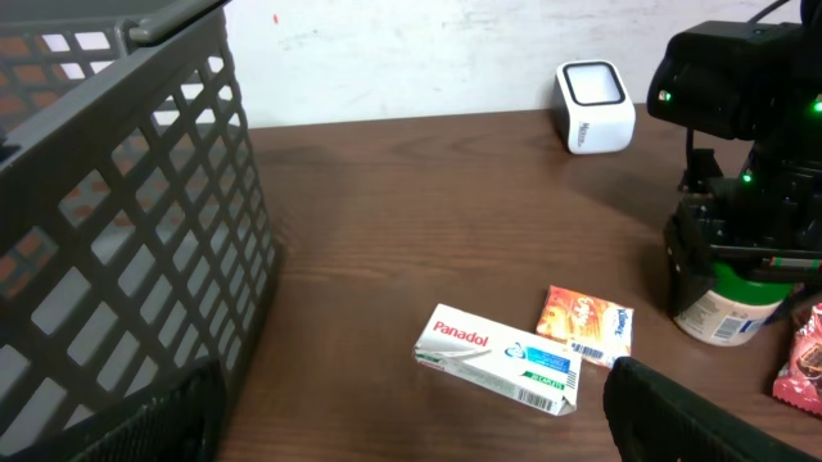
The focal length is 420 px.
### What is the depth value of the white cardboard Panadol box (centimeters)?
33.0

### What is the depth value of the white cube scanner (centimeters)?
53.6

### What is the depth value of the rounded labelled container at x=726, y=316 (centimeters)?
32.5

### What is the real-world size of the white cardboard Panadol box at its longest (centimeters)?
12.6

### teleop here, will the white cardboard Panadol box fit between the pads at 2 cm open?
no

